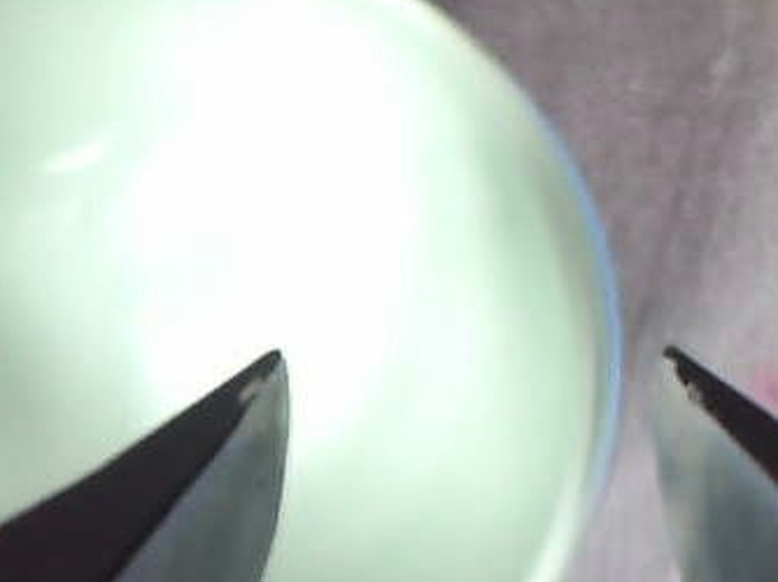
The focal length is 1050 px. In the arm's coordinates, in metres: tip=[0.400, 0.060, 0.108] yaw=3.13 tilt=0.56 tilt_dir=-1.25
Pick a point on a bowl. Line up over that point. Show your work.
Bowl: at (112, 147)
Going straight down, the gripper lands at: (529, 367)
Error right in the image: about -0.087 m
Error up in the image: about 0.043 m
Image right, in the arm's axes = (cos(yaw), sin(yaw)) = (cos(3.13), sin(3.13)) = (-1.000, 0.012)
Image up, in the arm's axes = (-sin(yaw), cos(yaw)) = (-0.012, -1.000)
Move = error right * image right + error up * image up = -0.087 * (-1.000, 0.012) + 0.043 * (-0.012, -1.000) = (0.086, -0.044) m
Target = tip + move = (0.400, 0.060) + (0.086, -0.044) = (0.486, 0.016) m
Length of the move = sqrt(0.086^2 + (-0.044)^2) = 0.097 m
Lined up already (within 0.02 m)? 0.097 >= 0.02, so no
